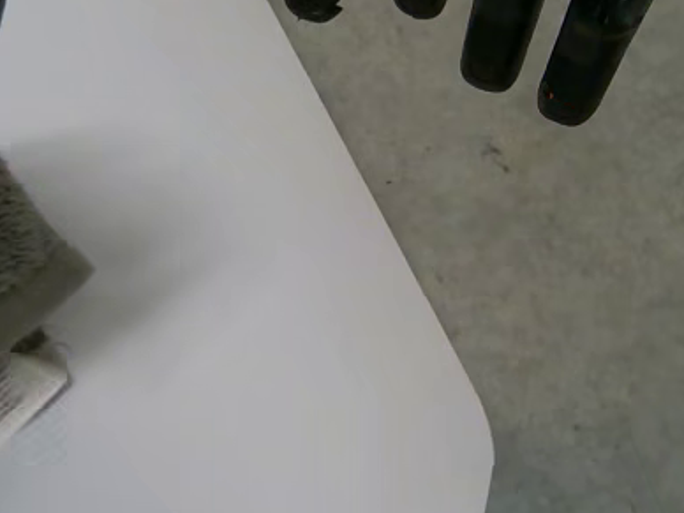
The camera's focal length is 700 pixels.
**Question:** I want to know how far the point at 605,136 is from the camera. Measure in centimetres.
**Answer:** 54.4 centimetres

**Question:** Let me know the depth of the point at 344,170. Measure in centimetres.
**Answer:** 58.5 centimetres

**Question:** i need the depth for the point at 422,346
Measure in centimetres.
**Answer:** 58.9 centimetres

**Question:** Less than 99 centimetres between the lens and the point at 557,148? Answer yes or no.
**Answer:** Yes

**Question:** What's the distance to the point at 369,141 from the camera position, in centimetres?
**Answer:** 59.9 centimetres

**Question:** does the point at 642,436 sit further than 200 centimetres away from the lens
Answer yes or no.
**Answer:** No

